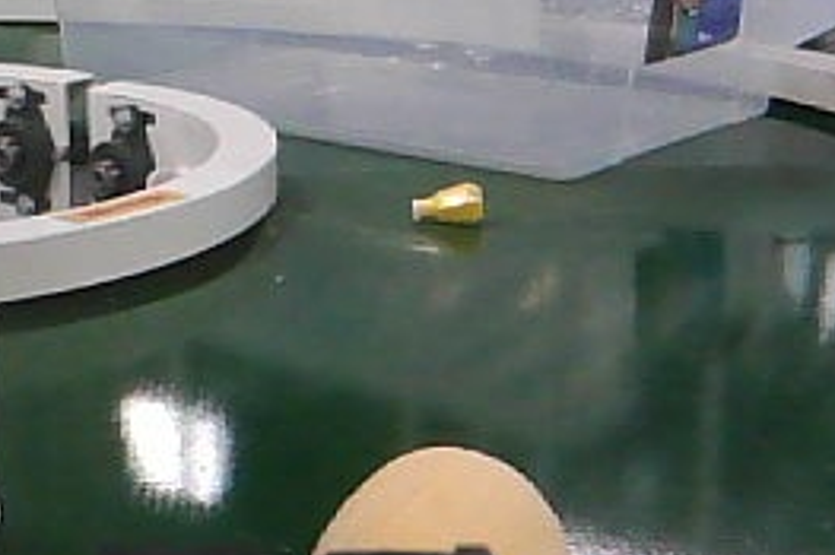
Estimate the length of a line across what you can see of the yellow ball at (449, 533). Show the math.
Actual size ≈ 6.9 cm
Opposite edges: (334, 514), (569, 553)
Apparent size = √((569 − 334)² + (553 − 514)²) = 238 px
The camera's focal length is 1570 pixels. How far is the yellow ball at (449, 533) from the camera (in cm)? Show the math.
Depth = focal length × actual size ÷ apparent size = 1570 × 6.9 ÷ 238 = 45.5 cm
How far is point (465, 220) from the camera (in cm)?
98.5
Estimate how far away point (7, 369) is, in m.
0.726
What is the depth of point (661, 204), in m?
1.030
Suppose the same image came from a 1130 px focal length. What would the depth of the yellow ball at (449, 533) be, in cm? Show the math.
Depth = focal length × actual size ÷ apparent size = 1130 × 6.9 ÷ 238 = 32.8 cm
